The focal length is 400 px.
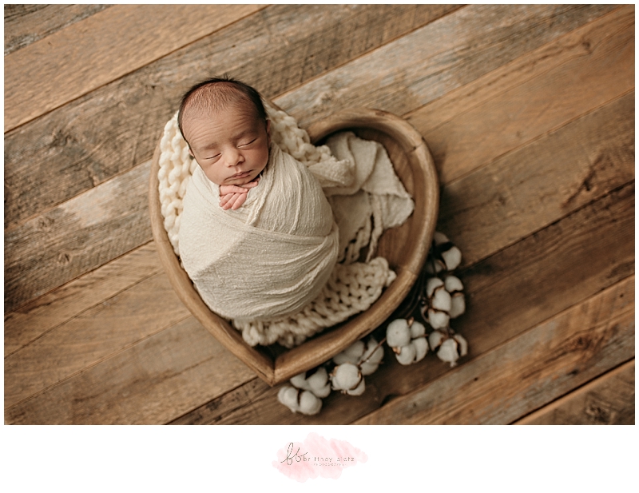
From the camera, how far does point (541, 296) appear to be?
895mm

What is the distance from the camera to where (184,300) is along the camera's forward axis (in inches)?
28.7

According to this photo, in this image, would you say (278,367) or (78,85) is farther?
(78,85)

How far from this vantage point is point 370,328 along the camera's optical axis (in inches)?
29.3

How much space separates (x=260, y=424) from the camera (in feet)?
2.91

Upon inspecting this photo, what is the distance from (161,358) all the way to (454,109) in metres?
0.85

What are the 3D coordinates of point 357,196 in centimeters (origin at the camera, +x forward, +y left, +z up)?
(84, -8, 10)

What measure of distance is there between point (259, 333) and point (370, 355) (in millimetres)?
230

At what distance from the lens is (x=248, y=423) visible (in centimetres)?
89

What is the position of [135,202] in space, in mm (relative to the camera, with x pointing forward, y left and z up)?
(904, 412, 98)

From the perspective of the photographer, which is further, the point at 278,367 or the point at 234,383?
the point at 234,383

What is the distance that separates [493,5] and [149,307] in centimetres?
103

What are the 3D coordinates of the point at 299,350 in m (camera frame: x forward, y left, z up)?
(0.78, 0.04, -0.20)

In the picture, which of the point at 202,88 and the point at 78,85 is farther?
the point at 78,85

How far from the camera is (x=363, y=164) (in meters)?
0.82

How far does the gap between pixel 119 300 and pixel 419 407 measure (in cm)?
70

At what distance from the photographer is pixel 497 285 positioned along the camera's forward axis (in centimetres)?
90

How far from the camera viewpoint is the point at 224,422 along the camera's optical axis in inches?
35.0

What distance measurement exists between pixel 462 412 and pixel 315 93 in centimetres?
77

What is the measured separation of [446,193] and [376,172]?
18 cm

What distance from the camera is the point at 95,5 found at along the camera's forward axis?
0.92m
